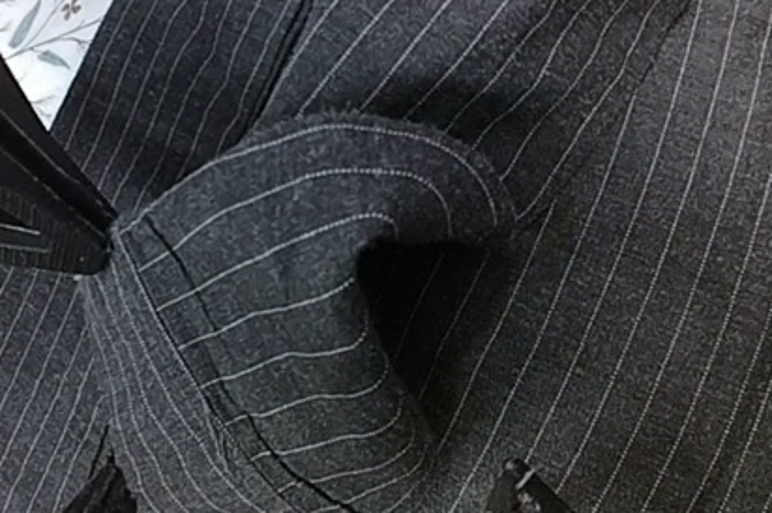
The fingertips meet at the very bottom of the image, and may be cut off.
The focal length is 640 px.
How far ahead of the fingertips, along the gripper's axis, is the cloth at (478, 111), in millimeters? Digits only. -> 92
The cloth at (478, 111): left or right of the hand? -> right
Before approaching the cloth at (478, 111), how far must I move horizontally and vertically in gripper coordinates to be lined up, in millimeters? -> right: 46 / up: 31
